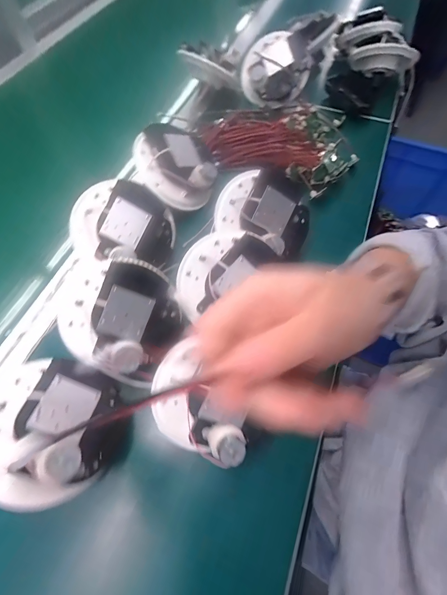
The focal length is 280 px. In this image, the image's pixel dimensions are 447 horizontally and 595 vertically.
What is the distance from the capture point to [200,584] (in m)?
0.30

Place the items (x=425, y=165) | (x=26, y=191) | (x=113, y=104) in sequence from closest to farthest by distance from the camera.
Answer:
(x=425, y=165) < (x=113, y=104) < (x=26, y=191)

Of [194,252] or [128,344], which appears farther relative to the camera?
[194,252]

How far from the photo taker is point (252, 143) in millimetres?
481

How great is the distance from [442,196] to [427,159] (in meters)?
0.11

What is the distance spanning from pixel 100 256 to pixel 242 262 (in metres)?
0.18

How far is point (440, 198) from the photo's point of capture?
80.7cm

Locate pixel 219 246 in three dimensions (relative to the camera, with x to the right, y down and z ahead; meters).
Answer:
(-0.004, -0.057, 0.325)

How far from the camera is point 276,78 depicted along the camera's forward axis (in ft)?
1.73

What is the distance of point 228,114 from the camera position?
53.1cm

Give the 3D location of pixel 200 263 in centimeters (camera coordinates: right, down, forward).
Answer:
(-2.6, -3.8, 32.5)

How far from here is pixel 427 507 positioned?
182 millimetres

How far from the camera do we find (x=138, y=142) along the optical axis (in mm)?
420

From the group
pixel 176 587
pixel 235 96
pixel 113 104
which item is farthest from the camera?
pixel 113 104

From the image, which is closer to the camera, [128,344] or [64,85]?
[128,344]

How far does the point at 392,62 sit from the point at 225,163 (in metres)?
0.38

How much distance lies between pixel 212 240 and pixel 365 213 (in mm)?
387

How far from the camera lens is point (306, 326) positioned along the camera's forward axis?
0.410 ft

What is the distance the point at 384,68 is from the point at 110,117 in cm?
73.4

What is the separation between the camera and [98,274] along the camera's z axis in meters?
0.30

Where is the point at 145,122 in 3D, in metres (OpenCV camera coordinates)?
(-0.245, -0.546, 0.916)

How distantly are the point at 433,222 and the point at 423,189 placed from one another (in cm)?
12.2

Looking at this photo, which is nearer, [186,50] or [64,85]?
[186,50]
